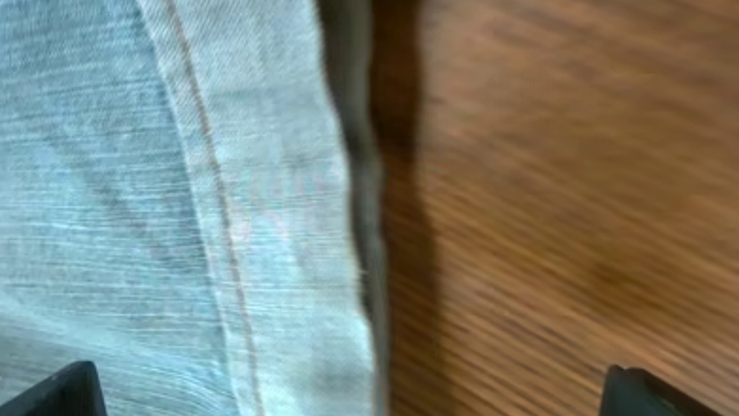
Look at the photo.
What's the distance from my viewpoint to the point at column 685, row 127 (cm)? Answer: The distance from the camera to the point at column 685, row 127 is 9.6 cm.
What's the additional depth of the point at column 150, row 377 compared with the point at column 63, row 384 (cm)? Answer: Along the depth axis, the point at column 150, row 377 lies beyond the point at column 63, row 384 by 7.3 cm.
Can you estimate how far the point at column 152, row 394 is from the point at column 63, row 384 (cm)? Answer: The straight-line distance between the point at column 63, row 384 and the point at column 152, row 394 is 8.0 cm.
What's the depth to the point at column 738, row 405 (cm)? Answer: Relative to the camera, the point at column 738, row 405 sits at a depth of 10.2 cm.
I'd like the distance from the camera to the point at column 152, row 394. Report lengths in cm. Answer: Looking through the camera, the point at column 152, row 394 is about 15.9 cm away.
